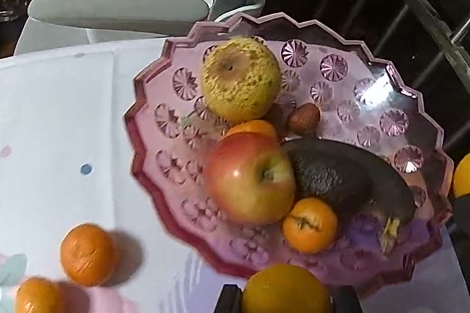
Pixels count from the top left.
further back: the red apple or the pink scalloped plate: The pink scalloped plate
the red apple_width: 62 mm
